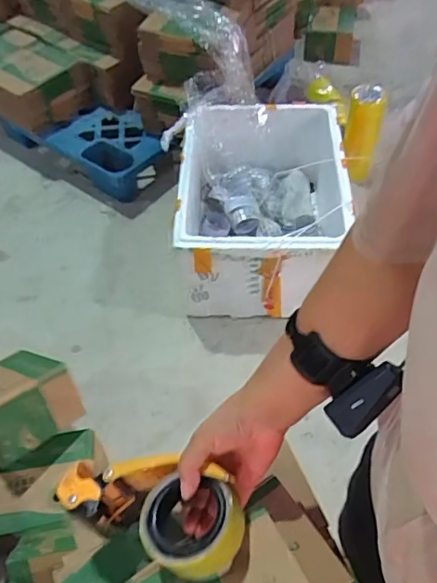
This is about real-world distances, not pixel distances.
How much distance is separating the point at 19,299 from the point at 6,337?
0.410ft

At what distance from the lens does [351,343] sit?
0.416 metres

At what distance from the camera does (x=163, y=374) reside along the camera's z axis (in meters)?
1.470

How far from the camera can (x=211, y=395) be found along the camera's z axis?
4.667ft

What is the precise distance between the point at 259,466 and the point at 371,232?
28.2 cm

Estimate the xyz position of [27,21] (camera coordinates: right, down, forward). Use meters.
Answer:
(-0.826, -1.165, 2.365)

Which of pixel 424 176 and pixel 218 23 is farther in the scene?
pixel 218 23

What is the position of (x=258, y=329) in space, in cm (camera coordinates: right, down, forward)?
(11.8, 11.3, 153.3)

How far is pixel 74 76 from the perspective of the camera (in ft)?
6.889

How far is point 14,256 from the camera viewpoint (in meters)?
1.816

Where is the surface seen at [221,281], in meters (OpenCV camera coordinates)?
(0.008, -0.025, 1.431)

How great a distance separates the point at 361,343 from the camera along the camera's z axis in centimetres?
41.8

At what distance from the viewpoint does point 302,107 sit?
182.5 cm

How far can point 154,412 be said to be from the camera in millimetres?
1389

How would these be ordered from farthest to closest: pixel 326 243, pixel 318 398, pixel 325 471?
pixel 326 243 → pixel 325 471 → pixel 318 398

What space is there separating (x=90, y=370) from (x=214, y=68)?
1.108m

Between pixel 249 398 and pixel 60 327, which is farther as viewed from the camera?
pixel 60 327

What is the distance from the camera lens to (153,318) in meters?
1.543

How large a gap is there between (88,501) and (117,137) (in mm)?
1760

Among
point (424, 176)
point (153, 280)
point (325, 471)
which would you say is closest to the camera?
point (424, 176)

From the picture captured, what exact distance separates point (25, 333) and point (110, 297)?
0.291 meters

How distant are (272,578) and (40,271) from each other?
149.5cm
